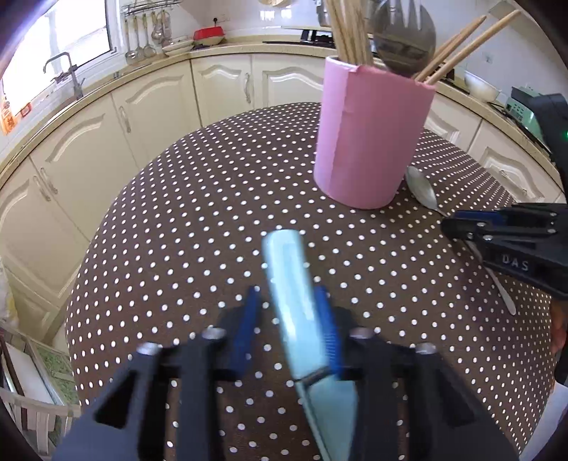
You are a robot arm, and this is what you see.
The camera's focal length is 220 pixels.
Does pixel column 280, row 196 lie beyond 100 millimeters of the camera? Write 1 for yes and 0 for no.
1
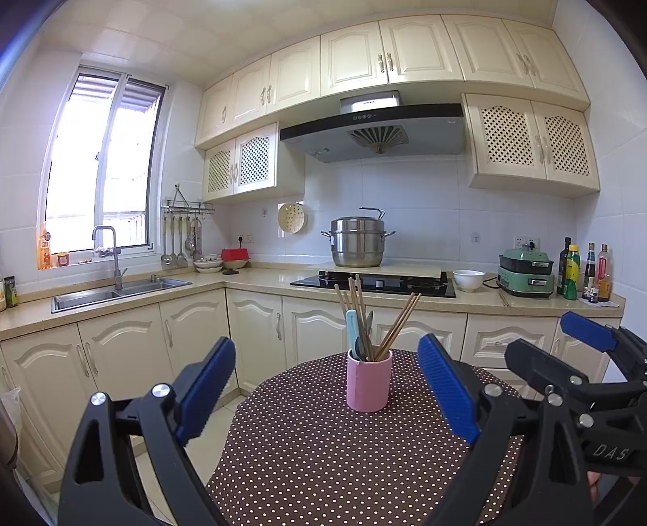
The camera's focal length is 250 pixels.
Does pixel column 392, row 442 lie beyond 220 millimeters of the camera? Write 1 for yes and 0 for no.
1
